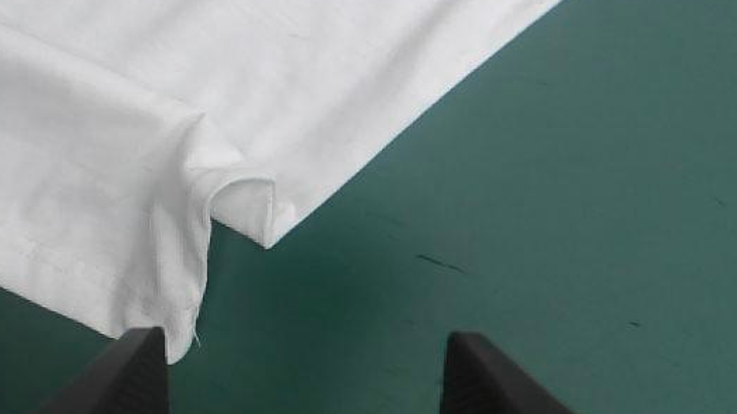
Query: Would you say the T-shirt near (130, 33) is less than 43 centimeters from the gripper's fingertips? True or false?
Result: True
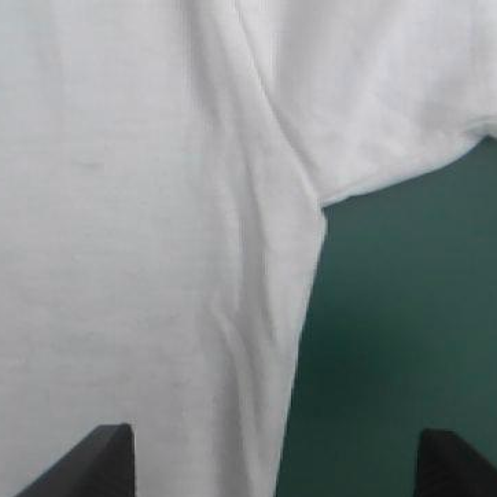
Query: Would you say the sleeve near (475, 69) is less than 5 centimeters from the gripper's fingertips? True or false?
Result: False
